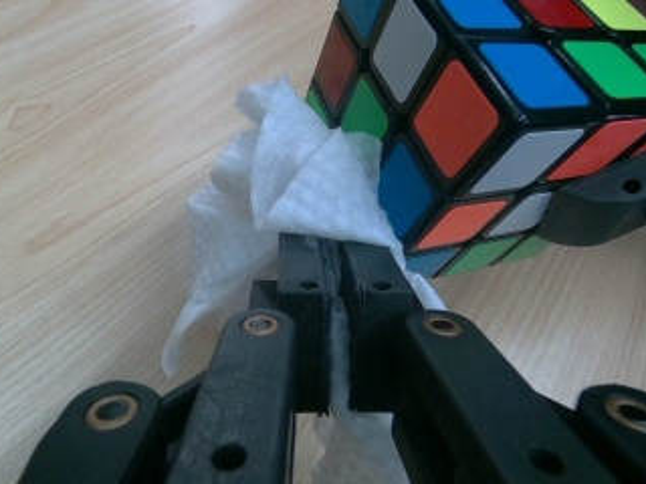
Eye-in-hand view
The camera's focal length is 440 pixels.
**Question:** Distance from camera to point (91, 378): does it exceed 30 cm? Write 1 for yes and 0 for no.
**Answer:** 0

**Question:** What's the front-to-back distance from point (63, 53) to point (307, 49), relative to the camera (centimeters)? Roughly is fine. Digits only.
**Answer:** 4

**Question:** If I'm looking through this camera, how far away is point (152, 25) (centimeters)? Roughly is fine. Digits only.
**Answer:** 23

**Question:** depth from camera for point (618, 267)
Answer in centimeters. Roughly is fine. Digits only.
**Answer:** 22

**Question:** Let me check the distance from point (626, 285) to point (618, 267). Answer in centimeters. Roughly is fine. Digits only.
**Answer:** 1

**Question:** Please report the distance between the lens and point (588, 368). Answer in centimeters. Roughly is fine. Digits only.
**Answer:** 19

